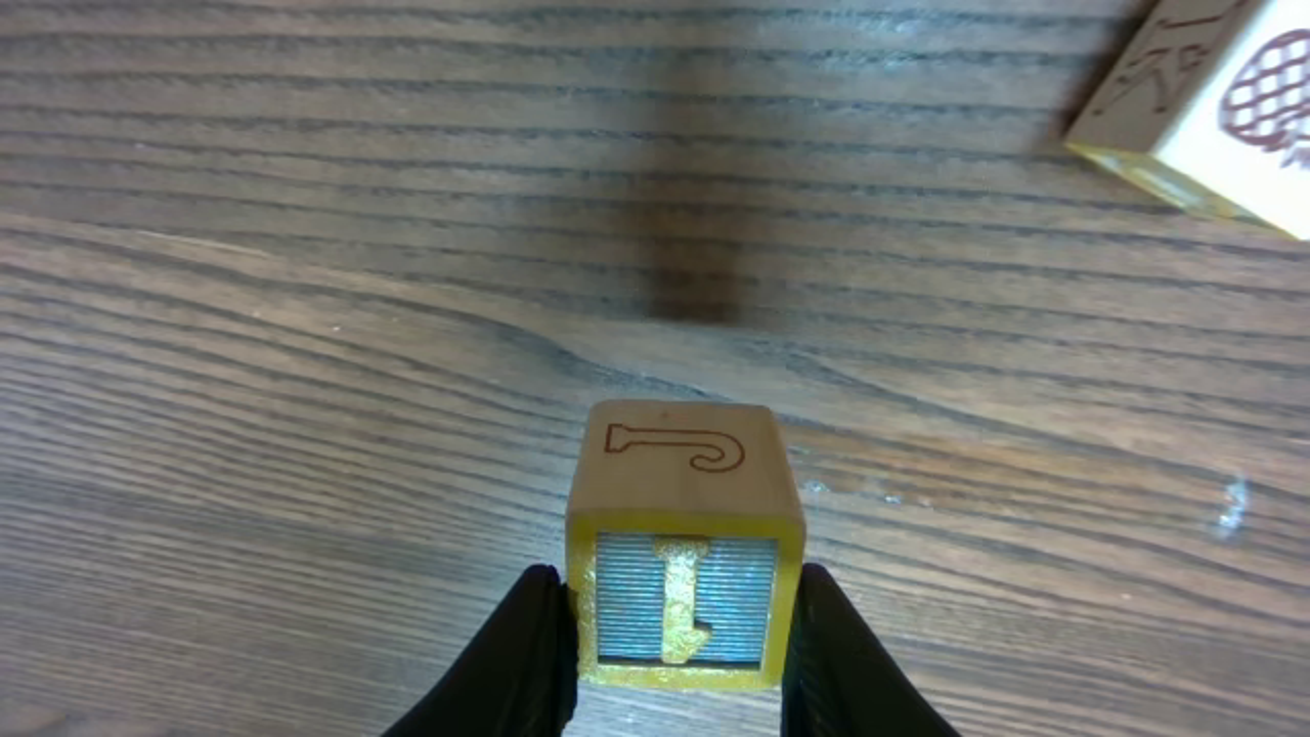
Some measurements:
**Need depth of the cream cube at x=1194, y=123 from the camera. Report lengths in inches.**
Approx. 4 inches.

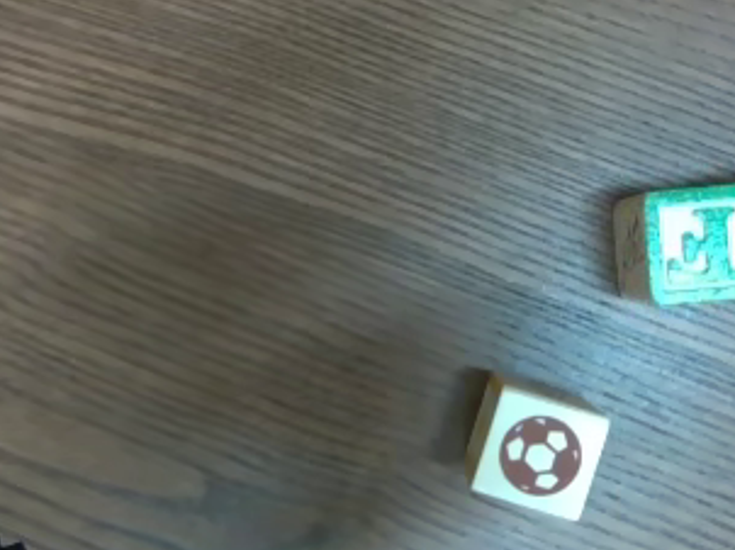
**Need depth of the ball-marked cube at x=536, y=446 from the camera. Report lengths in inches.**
Approx. 8 inches.

